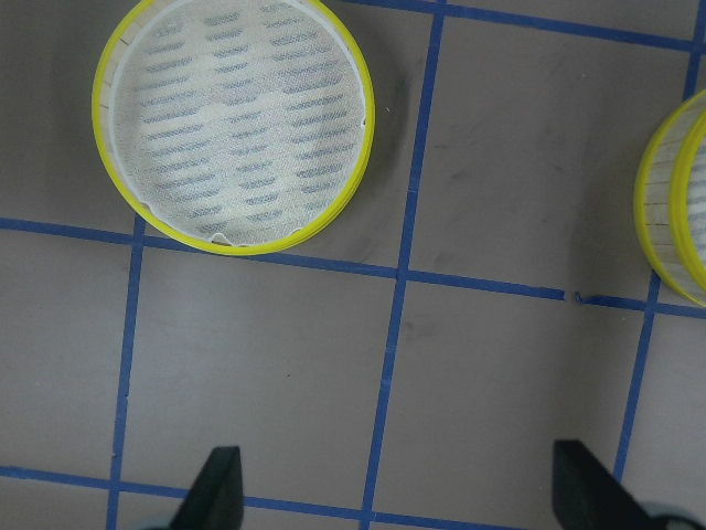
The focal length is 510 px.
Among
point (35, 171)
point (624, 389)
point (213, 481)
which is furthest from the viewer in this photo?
point (624, 389)

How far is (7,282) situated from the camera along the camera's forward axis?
0.47m

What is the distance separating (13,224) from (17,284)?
55mm

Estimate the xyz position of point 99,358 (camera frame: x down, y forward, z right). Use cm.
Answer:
(9.1, 47.7, -24.4)

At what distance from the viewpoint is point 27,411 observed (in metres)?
0.48

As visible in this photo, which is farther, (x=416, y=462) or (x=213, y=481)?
(x=416, y=462)

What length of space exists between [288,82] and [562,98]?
0.24m

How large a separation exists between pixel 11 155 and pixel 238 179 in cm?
21.1

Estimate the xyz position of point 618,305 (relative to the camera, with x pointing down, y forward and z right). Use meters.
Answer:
(0.041, 0.482, 0.244)

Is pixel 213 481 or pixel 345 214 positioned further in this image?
pixel 345 214

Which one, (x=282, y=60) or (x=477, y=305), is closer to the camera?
(x=282, y=60)

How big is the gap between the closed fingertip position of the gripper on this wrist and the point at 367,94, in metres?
0.31

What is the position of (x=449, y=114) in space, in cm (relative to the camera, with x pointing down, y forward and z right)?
(-13.3, 46.0, 8.1)

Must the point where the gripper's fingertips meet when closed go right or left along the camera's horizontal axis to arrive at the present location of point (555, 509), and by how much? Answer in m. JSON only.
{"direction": "right", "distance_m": 0.045}

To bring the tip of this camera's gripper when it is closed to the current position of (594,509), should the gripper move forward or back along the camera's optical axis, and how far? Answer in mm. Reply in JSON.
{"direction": "back", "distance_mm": 40}

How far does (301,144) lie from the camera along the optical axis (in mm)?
436

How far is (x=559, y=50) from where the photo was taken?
456mm

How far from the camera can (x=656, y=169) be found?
0.44 m

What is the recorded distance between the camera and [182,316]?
0.47 meters

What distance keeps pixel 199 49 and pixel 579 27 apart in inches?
13.15

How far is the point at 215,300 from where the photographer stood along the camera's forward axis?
0.47m

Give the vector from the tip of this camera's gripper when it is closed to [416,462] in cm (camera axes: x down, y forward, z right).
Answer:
(13.4, 33.3, 4.4)

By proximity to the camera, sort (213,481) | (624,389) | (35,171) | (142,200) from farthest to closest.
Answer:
(624,389), (35,171), (142,200), (213,481)

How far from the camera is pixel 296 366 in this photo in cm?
48.1

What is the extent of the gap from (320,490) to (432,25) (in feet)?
1.46

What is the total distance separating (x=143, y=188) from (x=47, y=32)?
169 millimetres

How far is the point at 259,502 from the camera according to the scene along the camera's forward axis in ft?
1.62
